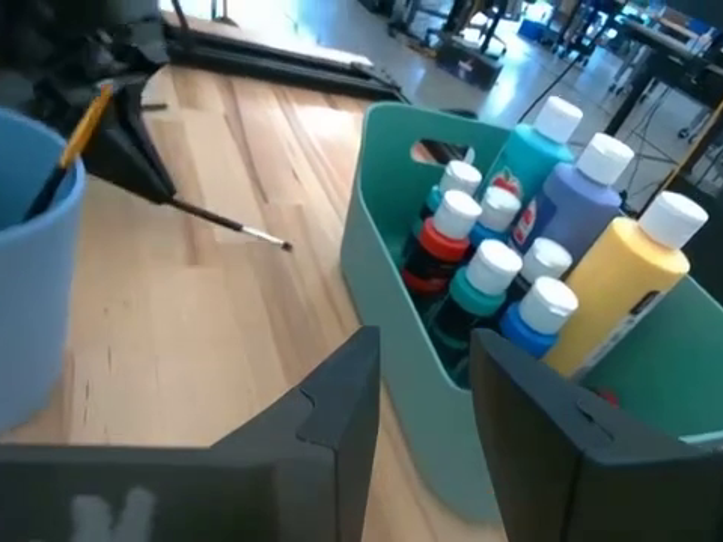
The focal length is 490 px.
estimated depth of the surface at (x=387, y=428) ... 28.7 centimetres
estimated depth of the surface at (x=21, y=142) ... 18.8 centimetres
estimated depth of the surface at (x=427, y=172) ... 39.8 centimetres
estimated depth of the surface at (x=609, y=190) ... 30.5 centimetres
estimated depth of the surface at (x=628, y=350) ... 32.8 centimetres
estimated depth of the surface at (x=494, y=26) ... 441.8 centimetres
